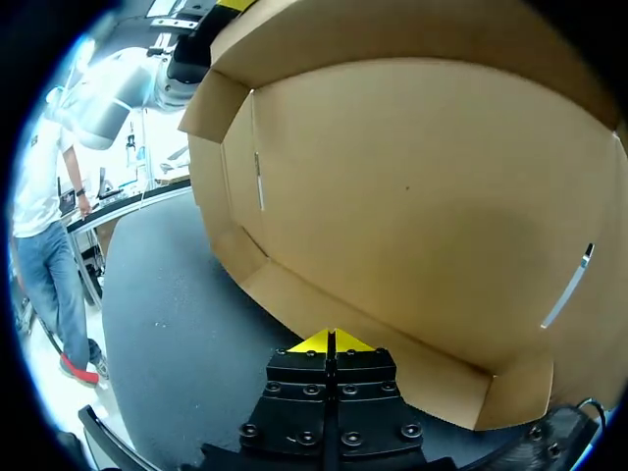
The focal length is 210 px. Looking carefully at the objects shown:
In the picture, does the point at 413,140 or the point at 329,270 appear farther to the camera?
the point at 329,270

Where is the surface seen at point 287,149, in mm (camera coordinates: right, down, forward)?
(-26, -64, 117)

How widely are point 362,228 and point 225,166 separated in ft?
0.48

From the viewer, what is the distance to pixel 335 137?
94 mm

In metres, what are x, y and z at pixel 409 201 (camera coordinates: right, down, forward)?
(0.035, -0.021, 0.083)

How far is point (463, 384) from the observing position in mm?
72

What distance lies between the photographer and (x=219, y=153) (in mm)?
158

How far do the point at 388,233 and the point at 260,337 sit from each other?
0.311 ft

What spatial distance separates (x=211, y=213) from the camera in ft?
0.56

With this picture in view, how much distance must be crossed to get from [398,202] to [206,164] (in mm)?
172

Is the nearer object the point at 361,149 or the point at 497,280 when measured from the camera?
the point at 497,280

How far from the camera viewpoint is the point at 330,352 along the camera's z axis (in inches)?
3.43

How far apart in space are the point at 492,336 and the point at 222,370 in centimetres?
14.1

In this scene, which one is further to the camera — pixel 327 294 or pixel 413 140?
pixel 327 294

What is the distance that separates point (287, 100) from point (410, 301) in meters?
0.14

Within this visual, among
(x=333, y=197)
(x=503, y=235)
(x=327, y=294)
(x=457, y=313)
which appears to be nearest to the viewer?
(x=503, y=235)

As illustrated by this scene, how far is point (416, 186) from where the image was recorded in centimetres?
7.9

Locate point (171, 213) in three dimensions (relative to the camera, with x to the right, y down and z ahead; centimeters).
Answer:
(-31.9, -7.7, 32.4)

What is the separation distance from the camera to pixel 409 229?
0.286 ft

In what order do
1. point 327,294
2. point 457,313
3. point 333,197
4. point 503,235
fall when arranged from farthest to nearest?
1. point 327,294
2. point 333,197
3. point 457,313
4. point 503,235

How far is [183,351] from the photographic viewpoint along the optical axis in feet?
0.30

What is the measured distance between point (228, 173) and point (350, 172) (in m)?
0.13

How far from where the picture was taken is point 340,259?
0.12 metres
